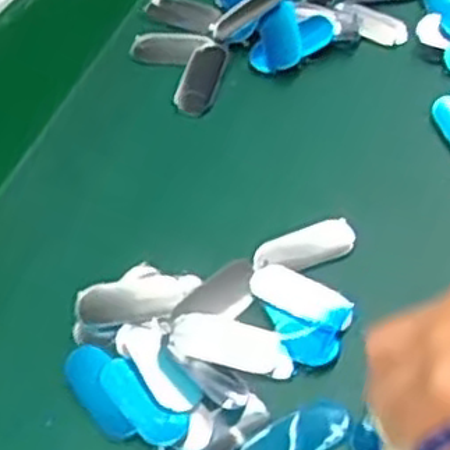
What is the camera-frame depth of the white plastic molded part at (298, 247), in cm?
50.8
